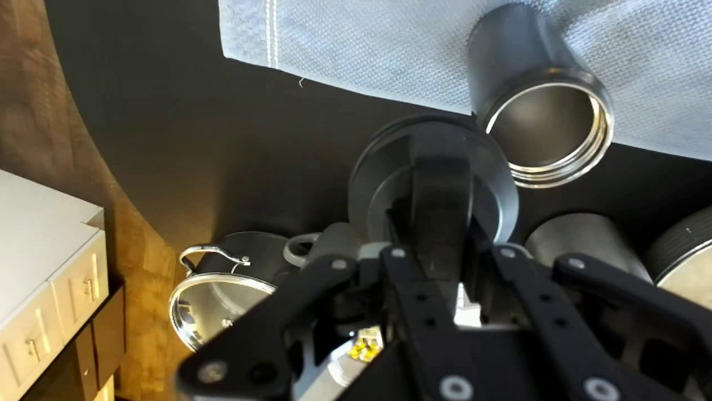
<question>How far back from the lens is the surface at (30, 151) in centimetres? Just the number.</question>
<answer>160.3</answer>
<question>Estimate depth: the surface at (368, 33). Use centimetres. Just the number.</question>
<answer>44.4</answer>
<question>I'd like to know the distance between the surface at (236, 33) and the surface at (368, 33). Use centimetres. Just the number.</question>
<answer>15.2</answer>
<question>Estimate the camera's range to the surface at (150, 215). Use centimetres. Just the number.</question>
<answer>66.2</answer>
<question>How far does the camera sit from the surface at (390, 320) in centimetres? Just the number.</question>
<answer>9.2</answer>
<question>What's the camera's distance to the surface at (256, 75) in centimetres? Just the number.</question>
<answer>49.5</answer>
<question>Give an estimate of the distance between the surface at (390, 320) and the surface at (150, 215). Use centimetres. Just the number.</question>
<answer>66.3</answer>
